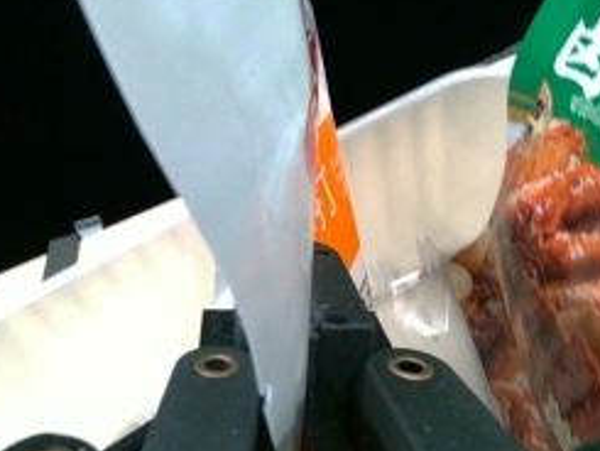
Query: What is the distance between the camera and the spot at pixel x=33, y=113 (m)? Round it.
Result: 0.77 m
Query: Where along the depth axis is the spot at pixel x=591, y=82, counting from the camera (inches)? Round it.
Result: 7 in
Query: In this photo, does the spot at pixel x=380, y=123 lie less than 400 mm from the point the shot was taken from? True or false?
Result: True
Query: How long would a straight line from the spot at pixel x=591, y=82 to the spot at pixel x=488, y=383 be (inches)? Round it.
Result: 5 in
